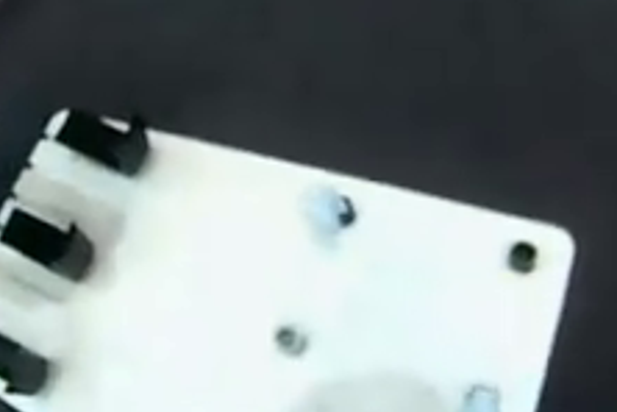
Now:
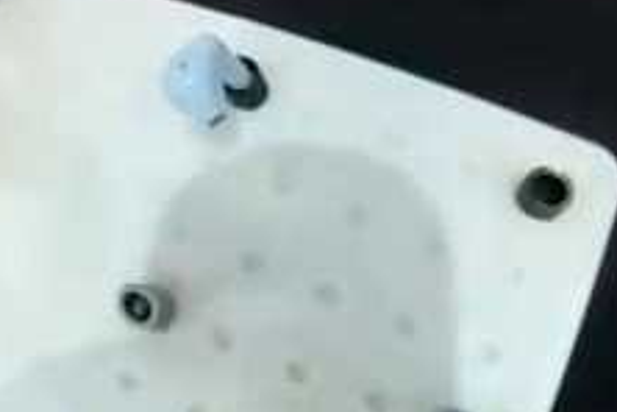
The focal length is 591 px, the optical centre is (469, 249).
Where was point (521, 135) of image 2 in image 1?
[506, 225]
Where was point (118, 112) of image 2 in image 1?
[261, 231]
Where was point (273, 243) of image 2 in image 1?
[367, 301]
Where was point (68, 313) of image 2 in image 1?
[235, 350]
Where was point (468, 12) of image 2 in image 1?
[472, 159]
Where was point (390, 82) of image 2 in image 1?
[428, 205]
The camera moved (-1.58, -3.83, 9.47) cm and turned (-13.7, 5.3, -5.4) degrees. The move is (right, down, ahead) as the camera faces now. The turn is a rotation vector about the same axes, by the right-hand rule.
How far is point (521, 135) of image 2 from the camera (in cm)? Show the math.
Match in image 1: (506, 225)
Lens distortion: small
Corrected for the turn = (506, 225) rotated by (13.7, -5.3, 5.4) degrees = (461, 81)
Shift in x = 461 - 521 = -60 px
Pixels from centre = 461 - 469 = -8 px
Depth = (focal length * move right - pixels from centre * move ahead) / shift = (591 * (-1.58) - (-8) * 9.47) / (-60) = (-933.78 - (-75.76)) / (-60) = -858.02 / (-60) = 14.3 cm
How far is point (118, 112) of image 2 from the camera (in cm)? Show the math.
Match in image 1: (261, 231)
Lens distortion: too large to triangulate
Depth ≈ 13.6 cm
